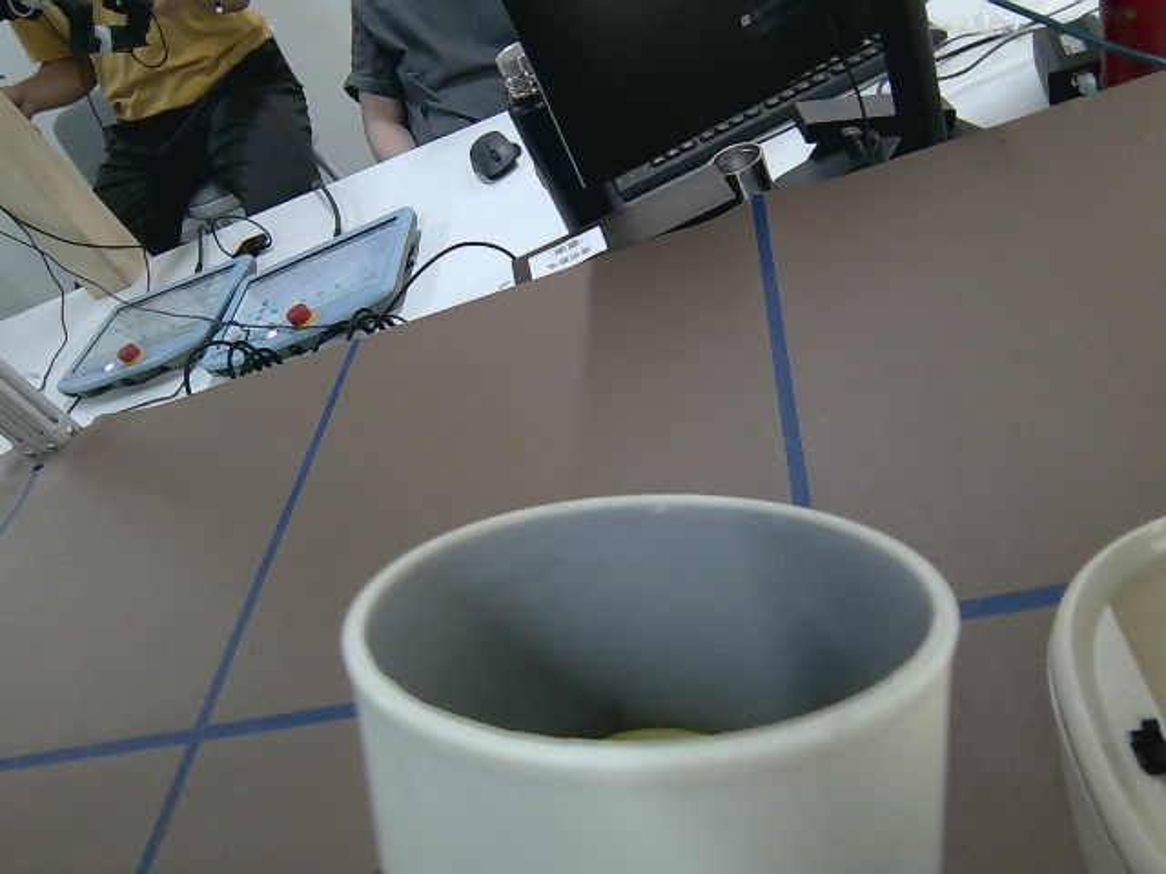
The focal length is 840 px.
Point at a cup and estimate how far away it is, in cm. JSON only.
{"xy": [762, 638], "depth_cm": 14.2}
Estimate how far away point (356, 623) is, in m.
0.12
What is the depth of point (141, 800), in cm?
52.3
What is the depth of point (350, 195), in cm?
139.4
